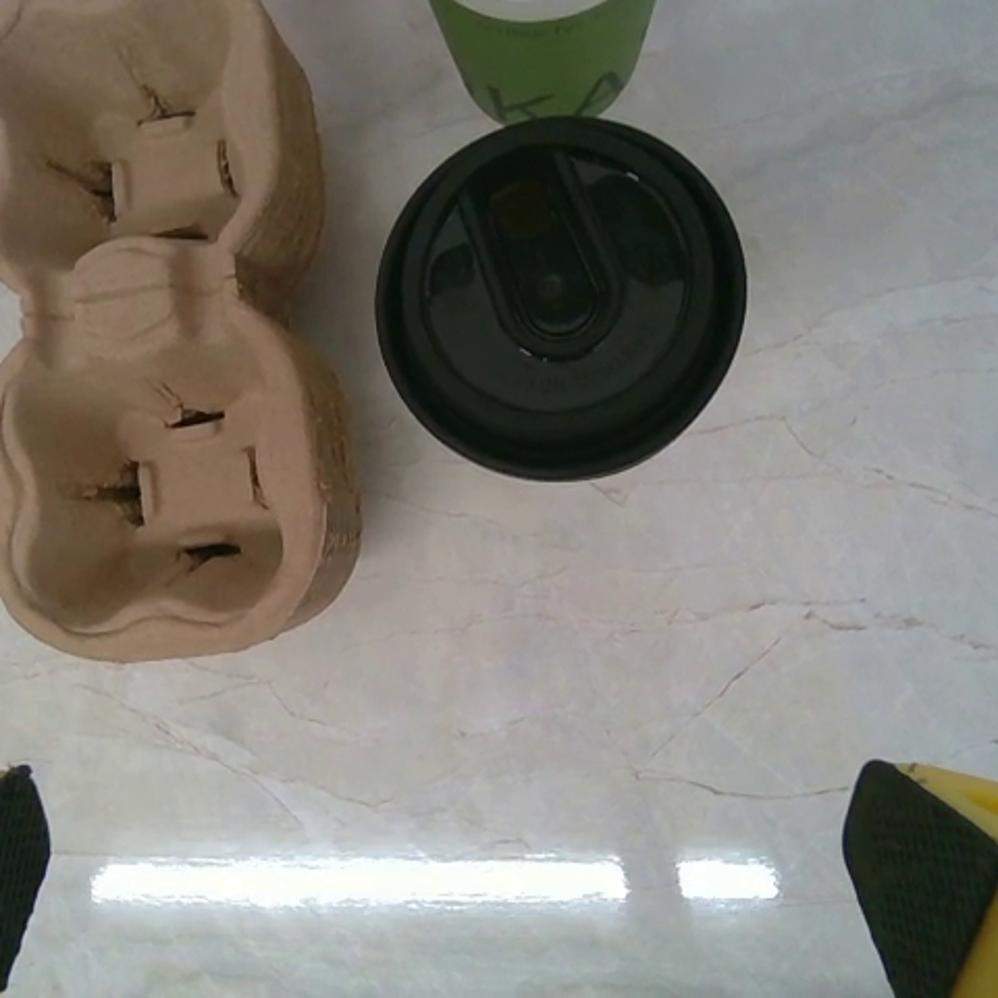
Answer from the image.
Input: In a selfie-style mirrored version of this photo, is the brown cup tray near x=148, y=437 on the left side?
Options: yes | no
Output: no
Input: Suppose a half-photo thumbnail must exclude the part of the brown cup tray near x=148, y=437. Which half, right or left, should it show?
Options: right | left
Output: right
